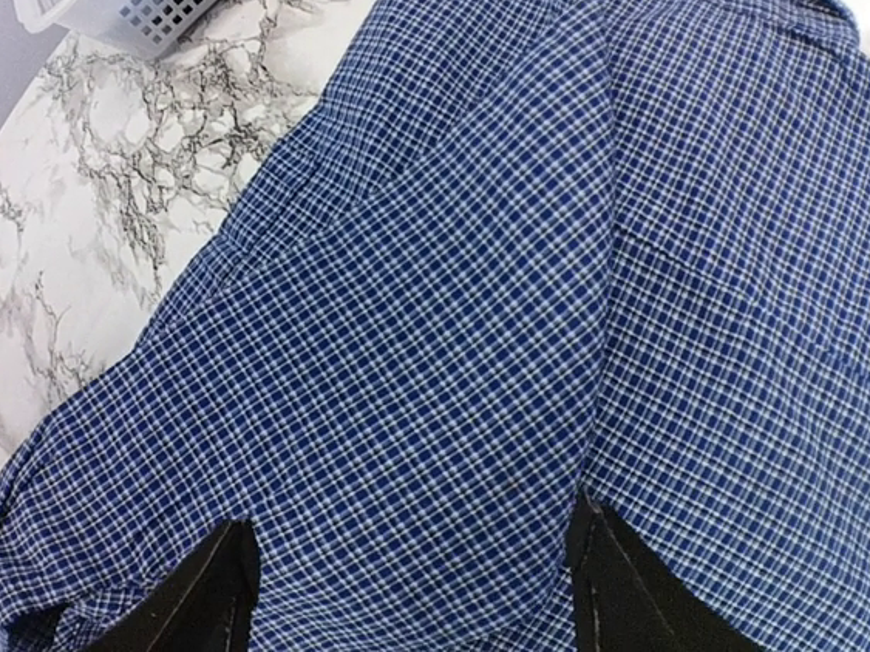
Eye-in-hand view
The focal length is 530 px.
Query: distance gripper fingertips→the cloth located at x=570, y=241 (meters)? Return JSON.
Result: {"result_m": 0.138}
